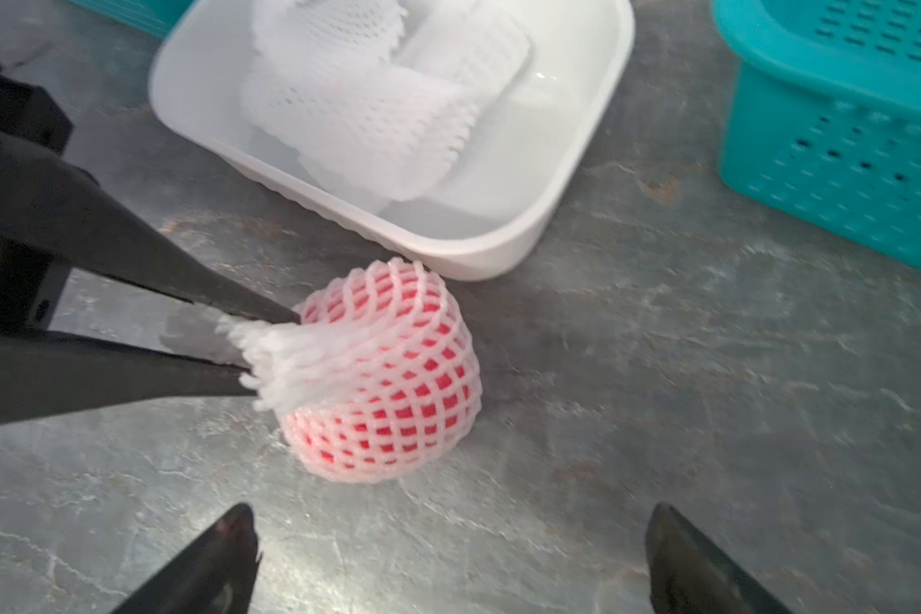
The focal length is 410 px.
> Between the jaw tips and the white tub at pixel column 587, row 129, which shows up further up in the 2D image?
the white tub at pixel column 587, row 129
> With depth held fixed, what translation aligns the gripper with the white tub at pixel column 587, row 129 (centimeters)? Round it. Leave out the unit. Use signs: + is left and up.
-6, 7
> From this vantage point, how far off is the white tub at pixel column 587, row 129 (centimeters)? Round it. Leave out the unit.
18
